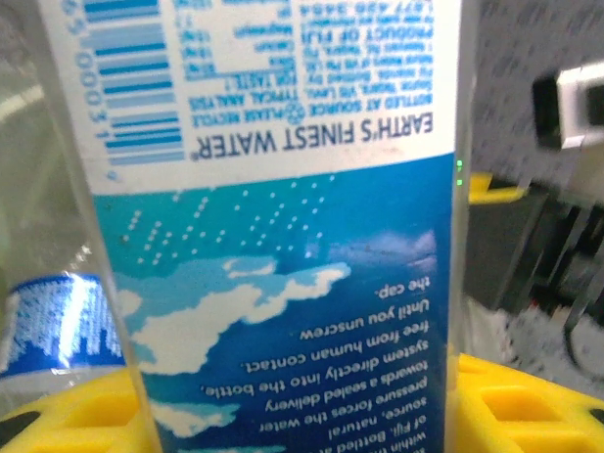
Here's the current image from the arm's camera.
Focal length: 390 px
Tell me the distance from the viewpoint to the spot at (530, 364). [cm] Approximately 70.5cm.
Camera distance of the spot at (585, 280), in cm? About 17.4cm.
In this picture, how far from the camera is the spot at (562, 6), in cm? 60.5cm.
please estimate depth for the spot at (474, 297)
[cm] Maybe 18.8cm.
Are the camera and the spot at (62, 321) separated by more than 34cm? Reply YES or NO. NO.
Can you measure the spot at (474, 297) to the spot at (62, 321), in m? About 0.190m.
